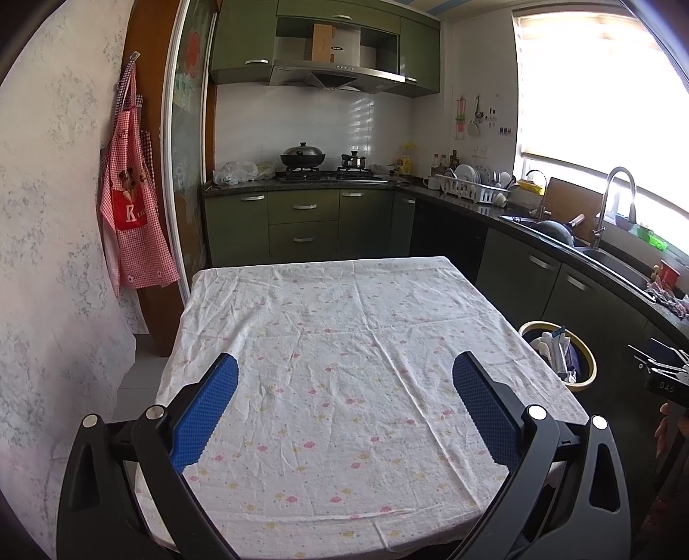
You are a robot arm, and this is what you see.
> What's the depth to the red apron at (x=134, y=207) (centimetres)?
Roughly 77.8 centimetres from the viewpoint.
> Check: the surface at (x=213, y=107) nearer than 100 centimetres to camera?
nope
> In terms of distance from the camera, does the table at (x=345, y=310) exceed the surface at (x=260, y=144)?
nope
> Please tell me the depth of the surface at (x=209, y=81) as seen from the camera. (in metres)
The surface at (x=209, y=81) sits about 1.302 metres away.
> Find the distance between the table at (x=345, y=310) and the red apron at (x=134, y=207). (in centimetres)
It's about 94.7 centimetres.
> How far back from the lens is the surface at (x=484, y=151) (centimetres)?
151.7 centimetres, roughly.
